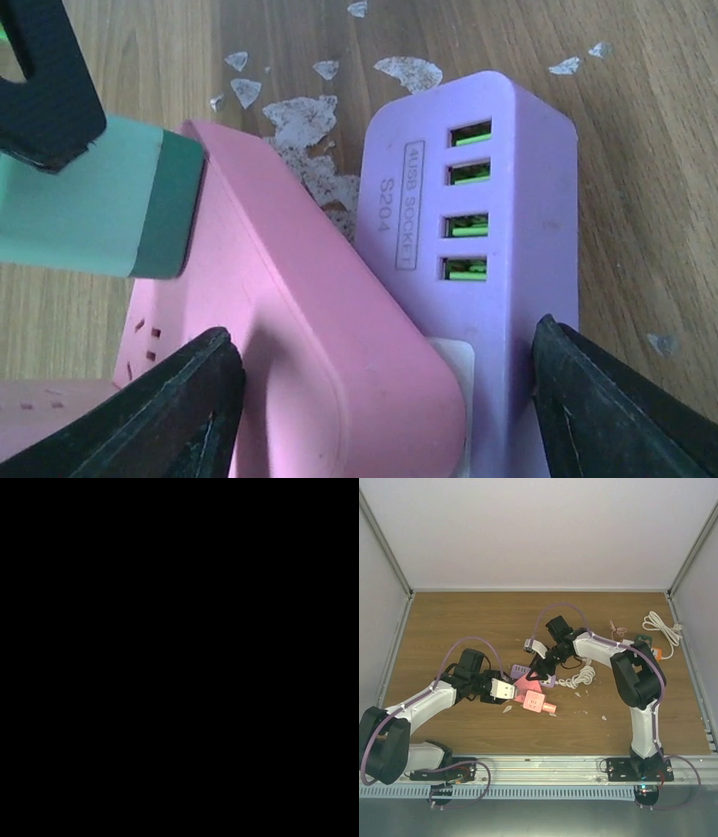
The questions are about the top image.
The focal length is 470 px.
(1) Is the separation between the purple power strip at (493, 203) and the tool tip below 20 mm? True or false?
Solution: False.
